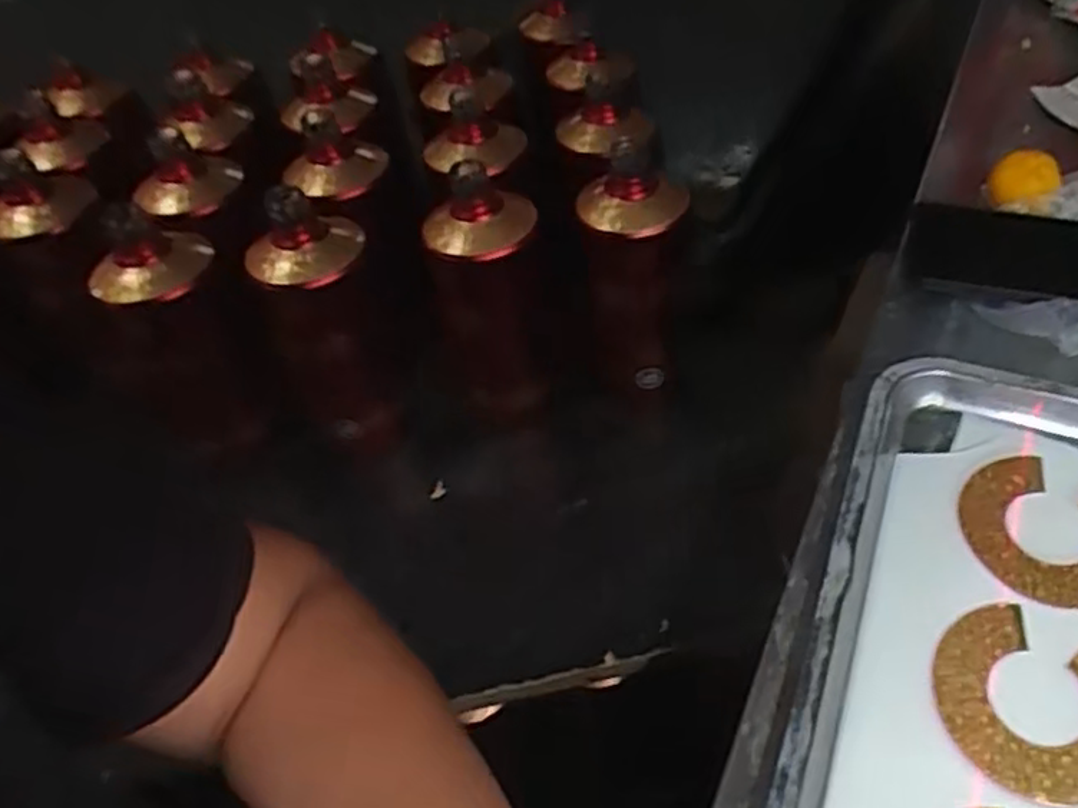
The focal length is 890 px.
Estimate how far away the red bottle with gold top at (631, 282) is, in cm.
65.2
